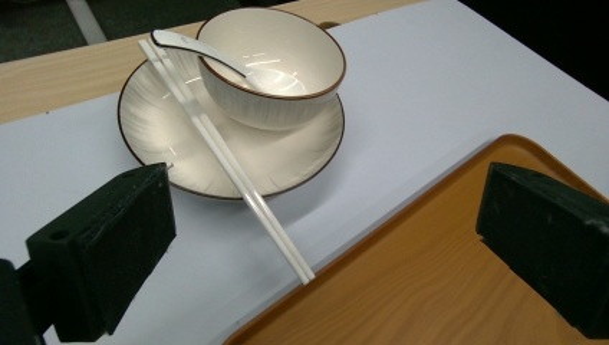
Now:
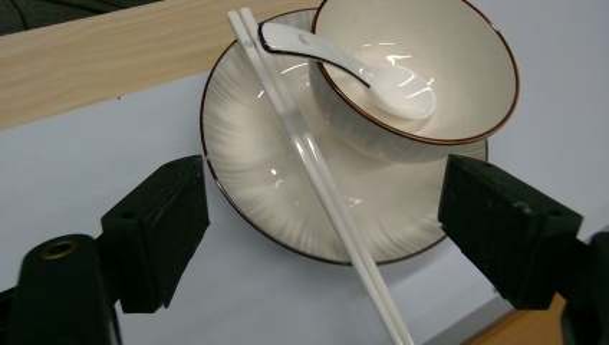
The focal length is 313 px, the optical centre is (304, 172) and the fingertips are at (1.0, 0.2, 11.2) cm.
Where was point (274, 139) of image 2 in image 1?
[184, 129]
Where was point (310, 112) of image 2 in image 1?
[212, 110]
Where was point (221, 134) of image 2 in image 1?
[139, 127]
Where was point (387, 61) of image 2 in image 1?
[262, 66]
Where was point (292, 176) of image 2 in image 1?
[199, 153]
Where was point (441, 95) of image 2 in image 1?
[305, 83]
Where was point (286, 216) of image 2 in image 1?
[197, 178]
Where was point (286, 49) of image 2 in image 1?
[171, 44]
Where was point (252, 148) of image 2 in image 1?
[166, 138]
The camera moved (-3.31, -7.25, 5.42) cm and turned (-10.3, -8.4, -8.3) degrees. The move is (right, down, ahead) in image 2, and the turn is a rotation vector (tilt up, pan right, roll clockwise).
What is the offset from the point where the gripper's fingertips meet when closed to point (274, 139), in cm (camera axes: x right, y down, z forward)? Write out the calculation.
In image 1: (184, 129)
Lens distortion: small
Without the rotation = (184, 129) rotated by (10.3, 8.4, 8.3) degrees = (241, 59)
Shift in y = 59 - 139 = -80 px
Pixels from centre = 59 - 172 = -113 px
Depth = (focal length · move down - pixels from centre · move ahead) / shift = (313 · (-7.25) - (-113) · 5.42) / (-80) = (-2269.25 - (-612.46)) / (-80) = -1656.79 / (-80) = 20.7 cm
Right of the camera = (x - centre x) · depth / focal length = (274 - 304) · 20.7 / 313 = -2.0 cm
Down from the camera = (y - centre y) · depth / focal length = (139 - 172) · 20.7 / 313 = -2.2 cm
Offset = (right, down, depth) - fingertips = (-2.0, -2.2, 20.7) - (1.0, 0.2, 11.2) = (-3.0, -2.4, 9.5) cm
Would the fingertips close on that exact spot? no
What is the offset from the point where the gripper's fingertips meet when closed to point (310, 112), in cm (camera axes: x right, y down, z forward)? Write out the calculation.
In image 1: (212, 110)
Lens distortion: small
Without the rotation = (212, 110) rotated by (10.3, 8.4, 8.3) degrees = (271, 42)
Shift in y = 42 - 112 = -70 px
Pixels from centre = 42 - 172 = -130 px
Depth = (focal length · move down - pixels from centre · move ahead) / shift = (313 · (-7.25) - (-130) · 5.42) / (-70) = (-2269.25 - (-704.6)) / (-70) = -1564.65 / (-70) = 22.4 cm
Right of the camera = (x - centre x) · depth / focal length = (310 - 304) · 22.4 / 313 = 0.4 cm
Down from the camera = (y - centre y) · depth / focal length = (112 - 172) · 22.4 / 313 = -4.3 cm
Offset = (right, down, depth) - fingertips = (0.4, -4.3, 22.4) - (1.0, 0.2, 11.2) = (-0.6, -4.5, 11.2) cm
Would the fingertips close on that exact spot? no
